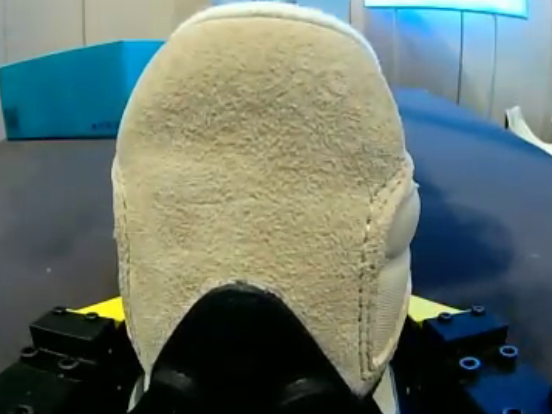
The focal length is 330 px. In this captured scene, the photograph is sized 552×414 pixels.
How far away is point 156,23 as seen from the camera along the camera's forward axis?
2.283m

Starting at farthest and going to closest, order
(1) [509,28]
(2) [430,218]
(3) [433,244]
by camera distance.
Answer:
(1) [509,28]
(2) [430,218]
(3) [433,244]

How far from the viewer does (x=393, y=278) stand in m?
0.070

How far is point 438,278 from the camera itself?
16.5 centimetres

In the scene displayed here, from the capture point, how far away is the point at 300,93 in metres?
0.058

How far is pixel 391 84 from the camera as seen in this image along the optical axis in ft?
6.801

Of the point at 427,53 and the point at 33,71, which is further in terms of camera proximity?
the point at 427,53

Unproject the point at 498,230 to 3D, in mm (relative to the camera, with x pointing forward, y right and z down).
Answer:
(203, 165, 23)

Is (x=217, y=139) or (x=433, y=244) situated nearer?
(x=217, y=139)

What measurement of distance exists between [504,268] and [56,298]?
0.854 ft

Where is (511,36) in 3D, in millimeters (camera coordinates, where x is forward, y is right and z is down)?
(1563, 1614, -1096)

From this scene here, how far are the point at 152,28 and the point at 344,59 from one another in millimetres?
2832

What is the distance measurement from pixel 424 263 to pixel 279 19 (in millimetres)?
166

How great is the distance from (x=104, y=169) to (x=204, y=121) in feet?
1.024

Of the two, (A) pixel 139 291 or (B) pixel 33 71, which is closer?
(A) pixel 139 291

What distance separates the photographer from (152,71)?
6.0cm

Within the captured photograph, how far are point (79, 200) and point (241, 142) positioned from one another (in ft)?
0.832

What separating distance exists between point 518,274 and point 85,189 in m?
0.352

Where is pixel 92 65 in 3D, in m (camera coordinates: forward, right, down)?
(0.380, -0.263, -0.194)

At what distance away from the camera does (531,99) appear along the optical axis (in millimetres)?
1732

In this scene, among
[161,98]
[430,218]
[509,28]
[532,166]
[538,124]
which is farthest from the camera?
[538,124]

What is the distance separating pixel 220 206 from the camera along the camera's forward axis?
6.1 cm

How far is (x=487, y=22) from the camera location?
1.586m
